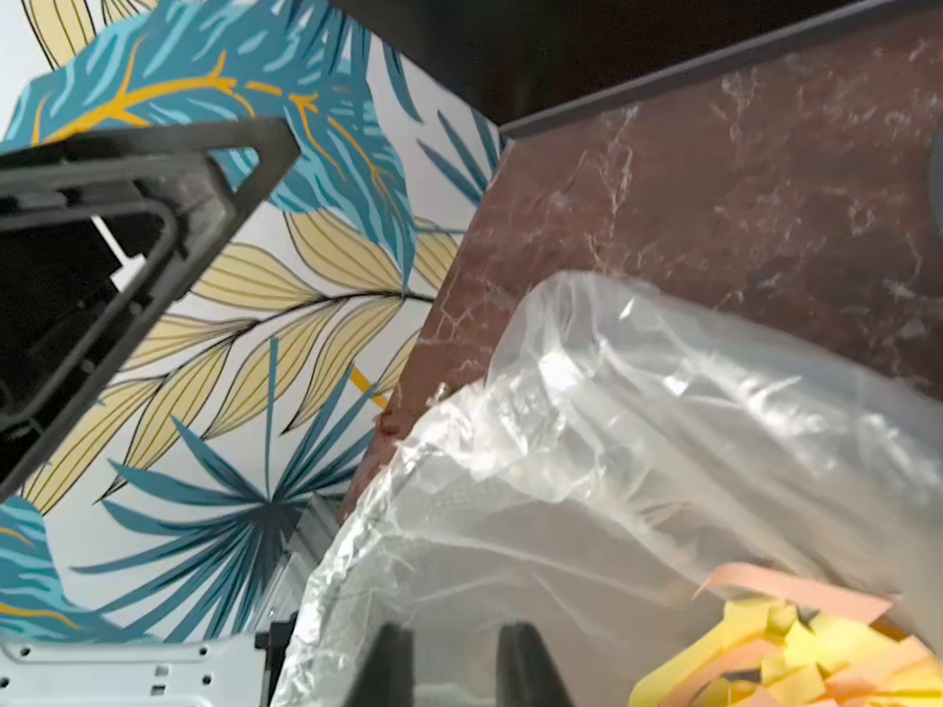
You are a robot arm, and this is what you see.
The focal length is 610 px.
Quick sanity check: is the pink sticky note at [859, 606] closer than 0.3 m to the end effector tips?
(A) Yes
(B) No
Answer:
A
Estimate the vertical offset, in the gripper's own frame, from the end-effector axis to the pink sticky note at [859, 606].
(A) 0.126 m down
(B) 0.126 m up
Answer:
A
